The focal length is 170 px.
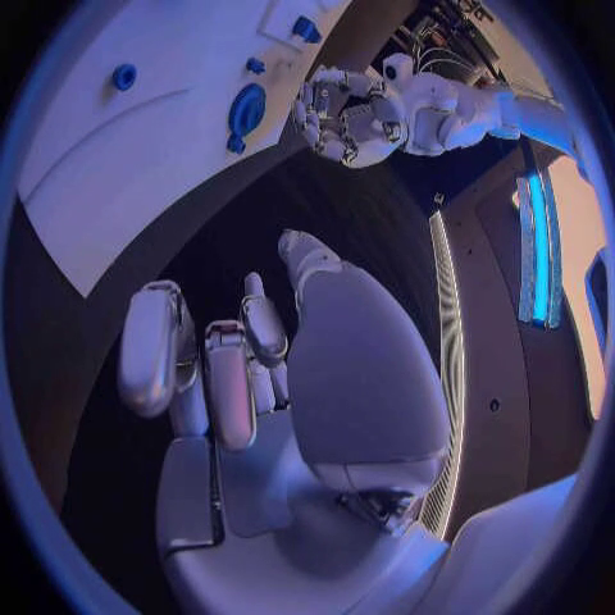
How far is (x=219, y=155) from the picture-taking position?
0.603ft

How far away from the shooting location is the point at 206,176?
7.42 inches

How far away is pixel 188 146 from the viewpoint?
0.418ft

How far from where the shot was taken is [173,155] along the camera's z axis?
4.60 inches

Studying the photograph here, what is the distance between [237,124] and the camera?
0.158m

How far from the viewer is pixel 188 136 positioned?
11.8 centimetres

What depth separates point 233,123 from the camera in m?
0.152
